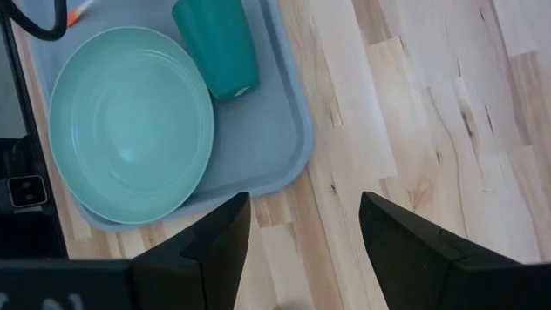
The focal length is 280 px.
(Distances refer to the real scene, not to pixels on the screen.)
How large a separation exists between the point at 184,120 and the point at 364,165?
0.234 metres

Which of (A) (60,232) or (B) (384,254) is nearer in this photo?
(B) (384,254)

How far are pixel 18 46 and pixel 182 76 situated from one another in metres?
0.304

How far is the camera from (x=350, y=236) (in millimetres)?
331

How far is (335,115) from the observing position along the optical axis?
0.330m

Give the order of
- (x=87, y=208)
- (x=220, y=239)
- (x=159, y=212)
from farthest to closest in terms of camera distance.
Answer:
(x=87, y=208), (x=159, y=212), (x=220, y=239)

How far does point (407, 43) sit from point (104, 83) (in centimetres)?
39.8

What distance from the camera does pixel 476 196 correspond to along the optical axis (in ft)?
0.974

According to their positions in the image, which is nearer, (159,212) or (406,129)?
(406,129)

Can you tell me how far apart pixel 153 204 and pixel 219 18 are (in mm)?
244

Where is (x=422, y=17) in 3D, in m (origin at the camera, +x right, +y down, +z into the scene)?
(0.160, -0.149, 0.303)

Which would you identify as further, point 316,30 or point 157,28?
point 157,28

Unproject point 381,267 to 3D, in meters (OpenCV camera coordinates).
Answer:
(0.034, 0.036, 0.089)

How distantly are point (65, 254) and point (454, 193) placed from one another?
55.2cm

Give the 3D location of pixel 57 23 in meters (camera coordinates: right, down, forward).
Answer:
(-0.324, -0.197, 0.419)

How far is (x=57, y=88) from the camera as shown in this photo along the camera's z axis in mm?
388

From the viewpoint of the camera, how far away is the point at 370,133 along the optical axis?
32.1cm

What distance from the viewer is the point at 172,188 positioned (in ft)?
1.216

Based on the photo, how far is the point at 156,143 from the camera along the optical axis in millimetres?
384

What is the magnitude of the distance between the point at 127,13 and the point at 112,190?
24.8cm

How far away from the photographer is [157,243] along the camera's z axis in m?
0.397

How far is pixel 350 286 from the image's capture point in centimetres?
33.3

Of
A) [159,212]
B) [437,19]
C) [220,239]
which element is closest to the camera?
[220,239]
